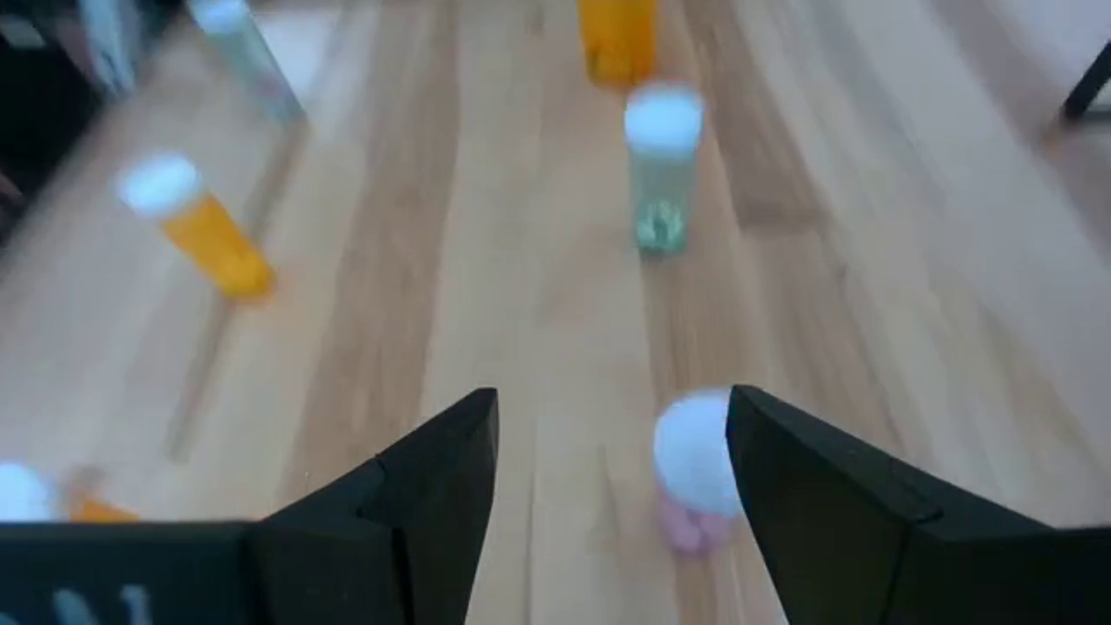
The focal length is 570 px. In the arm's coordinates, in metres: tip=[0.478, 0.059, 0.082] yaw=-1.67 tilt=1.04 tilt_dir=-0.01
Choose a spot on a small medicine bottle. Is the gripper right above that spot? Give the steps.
Small medicine bottle: at (698, 467)
Where the gripper would land: (637, 544)
Gap right in the picture ≈ 0.016 m
Gap up in the picture ≈ -0.002 m
Picture right, in the arm's axes = (cos(yaw), sin(yaw)) = (cos(-1.67), sin(-1.67)) = (-0.099, -0.995)
Picture up, in the arm's axes = (-sin(yaw), cos(yaw)) = (0.995, -0.099)
Move = gap right × picture right + gap up × picture up = 0.016 × (-0.099, -0.995) + (-0.002) × (0.995, -0.099) = (-0.004, -0.016) m
New position = tip + move = (0.478, 0.059) + (-0.004, -0.016) = (0.474, 0.043) m
Distance to move = √((-0.004)² + (-0.016)²) = 0.016 m
Lined up (within 0.02 m)? 0.016 < 0.02, so yes
